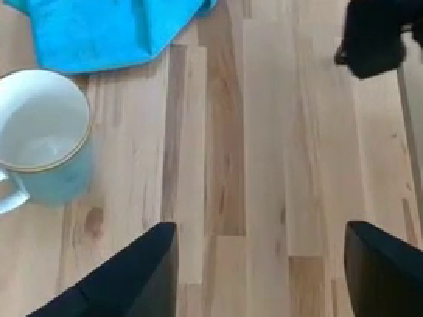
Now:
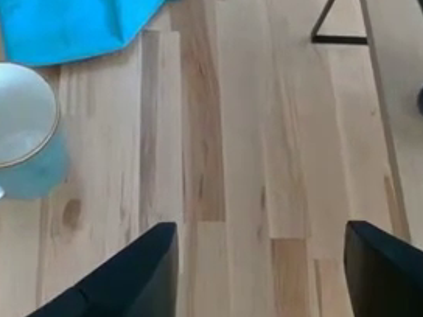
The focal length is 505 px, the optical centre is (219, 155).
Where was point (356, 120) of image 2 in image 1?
[377, 142]
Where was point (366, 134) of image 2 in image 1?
[386, 157]
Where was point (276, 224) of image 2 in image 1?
[294, 241]
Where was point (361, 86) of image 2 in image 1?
[383, 109]
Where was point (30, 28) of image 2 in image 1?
[61, 37]
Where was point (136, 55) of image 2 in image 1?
[163, 67]
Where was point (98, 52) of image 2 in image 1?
[127, 63]
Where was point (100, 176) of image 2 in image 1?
[123, 185]
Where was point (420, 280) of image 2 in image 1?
on the gripper
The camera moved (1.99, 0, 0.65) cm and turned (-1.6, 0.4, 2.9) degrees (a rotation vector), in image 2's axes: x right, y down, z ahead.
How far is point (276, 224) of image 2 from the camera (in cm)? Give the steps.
Same point in image 1: (294, 241)
Lens distortion: small
Corrected for the turn = (294, 241) rotated by (1.6, -0.4, -2.9) degrees = (294, 223)
Disparity in x = 294 − 276 = 18 px
Pixels from centre = 294 − 219 = 75 px
Depth = (focal length × move right − pixels from centre × move ahead) / disparity = (505 × 1.99 − 75 × 0.65) / 18 = (1004.95 − 48.75) / 18 = 956.2 / 18 = 53.1 cm
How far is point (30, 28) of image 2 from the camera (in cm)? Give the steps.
Same point in image 1: (61, 37)
Lens distortion: small
Corrected for the turn = (61, 37) rotated by (1.6, -0.4, -2.9) degrees = (50, 30)
Disparity in x = 50 − 30 = 20 px
Pixels from centre = 50 − 219 = -169 px
Depth = (focal length × move right − pixels from centre × move ahead) / disparity = (505 × 1.99 − (-169) × 0.65) / 20 = (1004.95 − (-109.85)) / 20 = 1114.8 / 20 = 55.7 cm
